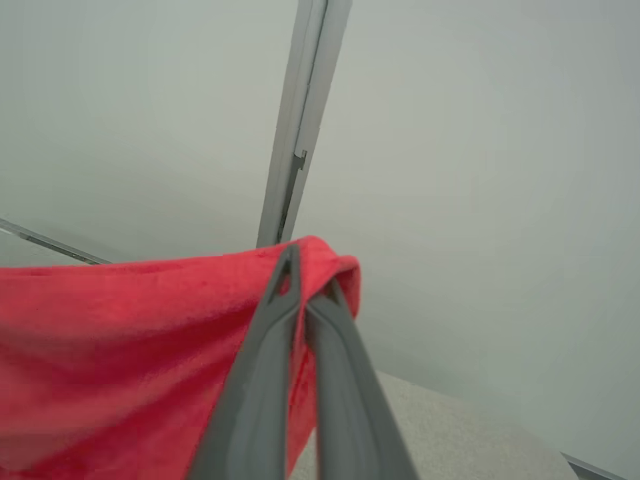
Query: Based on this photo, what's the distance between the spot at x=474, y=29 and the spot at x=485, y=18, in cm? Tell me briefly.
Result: The distance is about 1.5 cm.
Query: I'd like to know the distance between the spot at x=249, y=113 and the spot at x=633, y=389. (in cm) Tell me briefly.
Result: It comes to 86.7 cm.
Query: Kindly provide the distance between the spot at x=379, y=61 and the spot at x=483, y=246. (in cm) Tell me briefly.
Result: That's roughly 33.4 cm.
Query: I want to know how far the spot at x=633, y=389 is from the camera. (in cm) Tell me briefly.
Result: Maybe 61.4 cm.
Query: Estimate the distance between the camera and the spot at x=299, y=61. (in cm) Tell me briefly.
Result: 47.1 cm.
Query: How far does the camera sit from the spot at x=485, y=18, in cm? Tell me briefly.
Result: I'd estimate 39.9 cm.
